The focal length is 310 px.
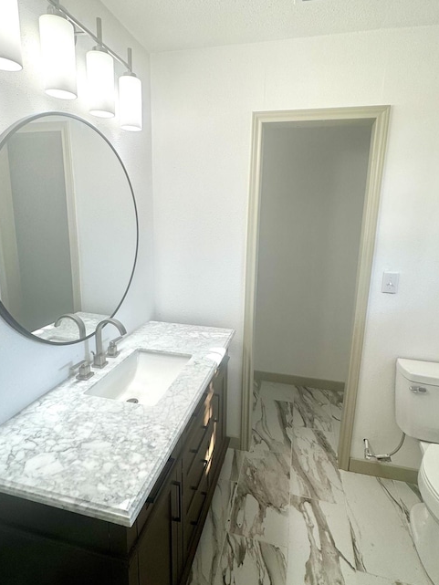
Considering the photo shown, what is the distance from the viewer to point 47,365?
4.03 feet

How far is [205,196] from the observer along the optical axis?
1878 mm

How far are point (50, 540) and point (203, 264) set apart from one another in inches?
56.2

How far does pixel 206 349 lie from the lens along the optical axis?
1655 millimetres

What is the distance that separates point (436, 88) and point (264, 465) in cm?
235

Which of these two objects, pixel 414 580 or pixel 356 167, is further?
pixel 356 167

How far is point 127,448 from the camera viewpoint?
965mm

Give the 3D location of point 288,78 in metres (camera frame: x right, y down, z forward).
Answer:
(0.38, -1.17, 1.62)

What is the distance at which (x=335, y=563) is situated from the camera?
5.04 feet

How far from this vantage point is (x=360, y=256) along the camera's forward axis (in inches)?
69.4

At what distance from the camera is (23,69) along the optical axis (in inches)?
38.1

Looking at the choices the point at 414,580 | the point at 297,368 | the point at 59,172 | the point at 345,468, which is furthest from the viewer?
the point at 297,368

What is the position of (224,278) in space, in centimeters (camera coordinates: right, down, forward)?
(3, -10, 197)

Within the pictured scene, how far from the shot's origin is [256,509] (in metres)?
1.79

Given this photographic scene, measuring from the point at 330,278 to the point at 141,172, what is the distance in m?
1.83

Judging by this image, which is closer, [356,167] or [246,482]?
[246,482]

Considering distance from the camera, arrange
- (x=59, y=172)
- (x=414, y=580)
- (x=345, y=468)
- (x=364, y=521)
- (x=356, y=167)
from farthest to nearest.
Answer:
(x=356, y=167)
(x=345, y=468)
(x=364, y=521)
(x=414, y=580)
(x=59, y=172)

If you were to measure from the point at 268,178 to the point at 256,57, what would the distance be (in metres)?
1.11

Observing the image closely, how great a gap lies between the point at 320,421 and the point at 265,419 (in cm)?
44

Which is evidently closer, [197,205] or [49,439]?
[49,439]

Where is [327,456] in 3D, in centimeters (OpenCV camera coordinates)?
(73, 110, 218)

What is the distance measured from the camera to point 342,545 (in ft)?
5.32

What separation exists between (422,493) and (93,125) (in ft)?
7.21
